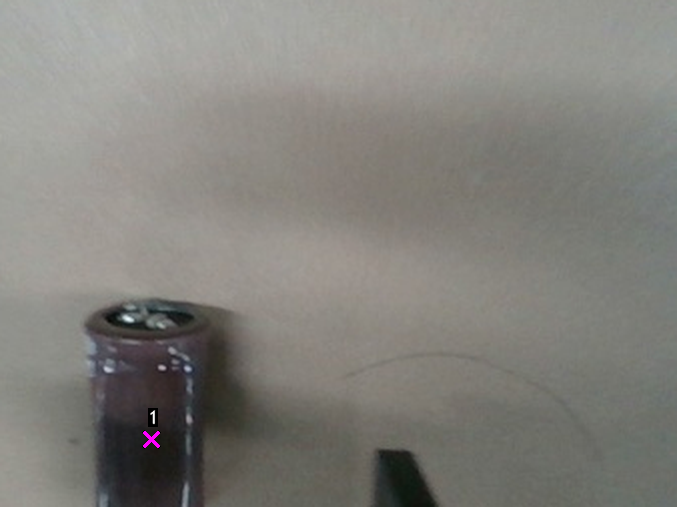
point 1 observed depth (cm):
18
